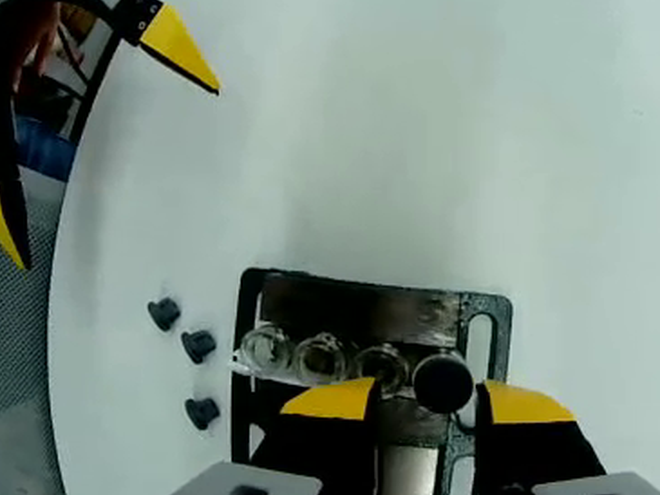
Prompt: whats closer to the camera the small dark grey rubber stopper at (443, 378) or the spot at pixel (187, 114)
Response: small dark grey rubber stopper at (443, 378)

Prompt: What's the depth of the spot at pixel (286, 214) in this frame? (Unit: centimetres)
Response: 20.5

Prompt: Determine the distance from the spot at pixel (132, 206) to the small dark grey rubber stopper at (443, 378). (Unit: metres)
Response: 0.216

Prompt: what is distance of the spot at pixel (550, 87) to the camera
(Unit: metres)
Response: 0.179

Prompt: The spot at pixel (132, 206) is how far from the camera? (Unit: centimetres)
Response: 23.1

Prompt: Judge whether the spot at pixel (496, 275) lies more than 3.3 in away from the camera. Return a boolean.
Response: True

